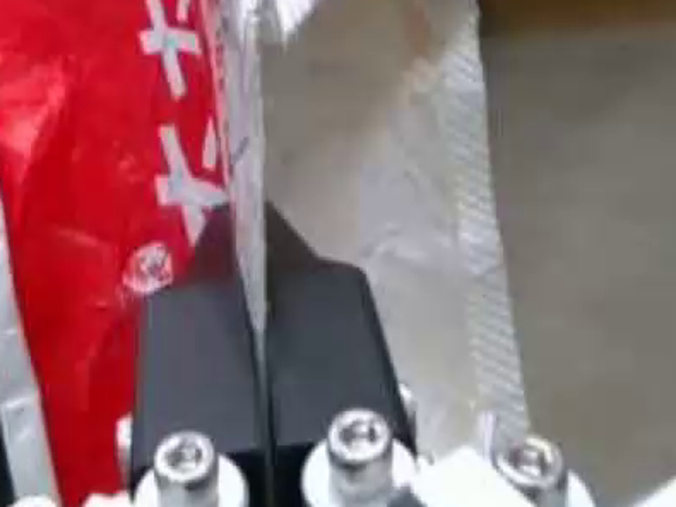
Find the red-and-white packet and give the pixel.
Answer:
[125,74]

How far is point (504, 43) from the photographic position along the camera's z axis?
1.300 metres

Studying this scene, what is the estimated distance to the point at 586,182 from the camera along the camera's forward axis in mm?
961

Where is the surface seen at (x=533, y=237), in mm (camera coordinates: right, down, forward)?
(196, -16, 916)

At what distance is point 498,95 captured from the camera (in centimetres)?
118.3

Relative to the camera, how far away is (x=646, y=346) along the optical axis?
2.483 ft

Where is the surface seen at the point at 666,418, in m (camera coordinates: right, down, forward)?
(0.241, 0.090, 0.695)

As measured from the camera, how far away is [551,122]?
3.558 ft

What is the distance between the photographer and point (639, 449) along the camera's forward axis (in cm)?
68.0

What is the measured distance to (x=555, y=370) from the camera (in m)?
0.767

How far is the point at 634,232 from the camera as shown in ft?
2.874
